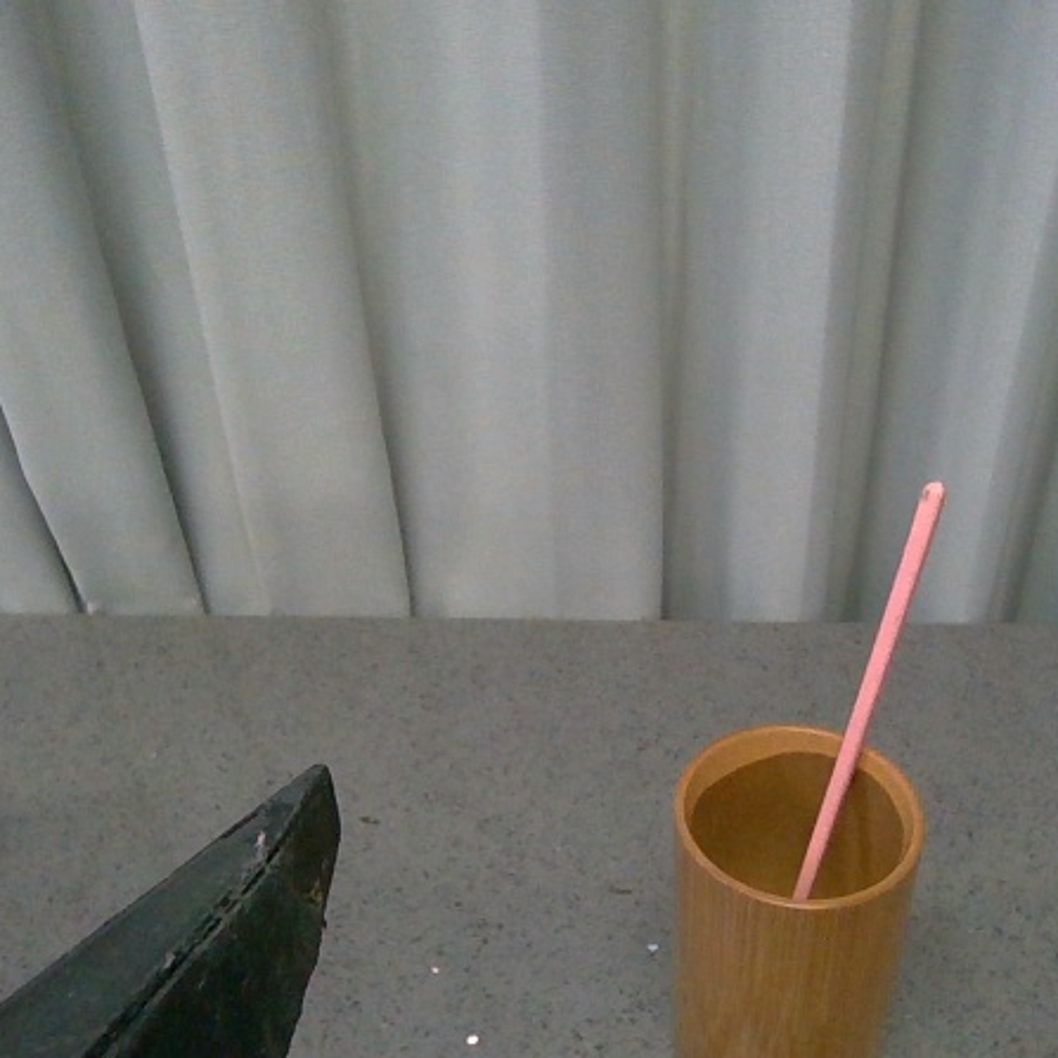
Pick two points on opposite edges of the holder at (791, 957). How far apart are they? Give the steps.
Real size ~ 7.1 cm
Edges: (680, 931), (902, 931)
Apparent size = 902 - 680 = 222 px
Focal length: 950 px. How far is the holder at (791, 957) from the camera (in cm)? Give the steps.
Depth = focal length * real size / apparent size = 950 * 7.1 / 222 = 30.4 cm
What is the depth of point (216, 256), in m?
0.51
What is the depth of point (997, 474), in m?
0.59
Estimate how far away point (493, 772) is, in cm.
50.8
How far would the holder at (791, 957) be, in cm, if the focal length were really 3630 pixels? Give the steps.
Depth = focal length * real size / apparent size = 3630 * 7.1 / 222 = 116.1 cm
